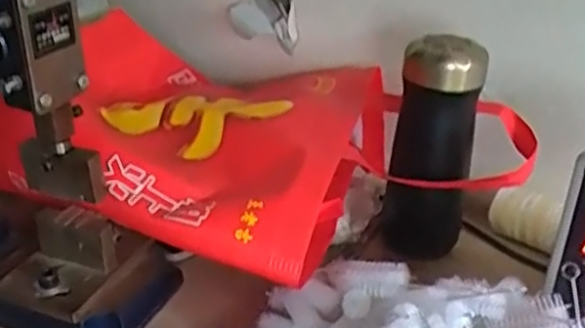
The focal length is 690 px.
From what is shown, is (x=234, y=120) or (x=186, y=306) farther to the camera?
(x=234, y=120)

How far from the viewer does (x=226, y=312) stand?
59.2cm

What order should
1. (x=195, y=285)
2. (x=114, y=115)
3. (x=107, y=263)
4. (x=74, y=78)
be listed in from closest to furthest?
1. (x=74, y=78)
2. (x=107, y=263)
3. (x=195, y=285)
4. (x=114, y=115)

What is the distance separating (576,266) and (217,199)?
278mm

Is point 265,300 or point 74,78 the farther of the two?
point 265,300

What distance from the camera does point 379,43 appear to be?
82.1 centimetres

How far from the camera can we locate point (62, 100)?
0.499 m

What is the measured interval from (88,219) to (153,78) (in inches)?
13.69

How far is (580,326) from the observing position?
0.436 meters

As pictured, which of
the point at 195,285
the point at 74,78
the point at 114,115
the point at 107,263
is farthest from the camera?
the point at 114,115

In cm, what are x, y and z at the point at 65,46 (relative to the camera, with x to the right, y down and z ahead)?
(-15.9, -8.3, 48.2)

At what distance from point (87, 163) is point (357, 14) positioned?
41.1 centimetres

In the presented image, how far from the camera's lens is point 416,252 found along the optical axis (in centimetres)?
68.7

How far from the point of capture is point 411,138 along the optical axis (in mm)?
629

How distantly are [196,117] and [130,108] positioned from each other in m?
0.091

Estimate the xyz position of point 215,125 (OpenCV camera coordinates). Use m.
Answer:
(-0.075, -0.037, 0.666)

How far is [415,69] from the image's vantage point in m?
0.594

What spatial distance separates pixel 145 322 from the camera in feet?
1.852

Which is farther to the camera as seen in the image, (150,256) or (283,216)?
(150,256)

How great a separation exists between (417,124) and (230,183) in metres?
0.176

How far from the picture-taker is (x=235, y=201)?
0.556m

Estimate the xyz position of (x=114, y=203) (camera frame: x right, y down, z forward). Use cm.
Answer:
(-14.5, 3.2, 56.1)

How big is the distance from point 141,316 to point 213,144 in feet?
0.567
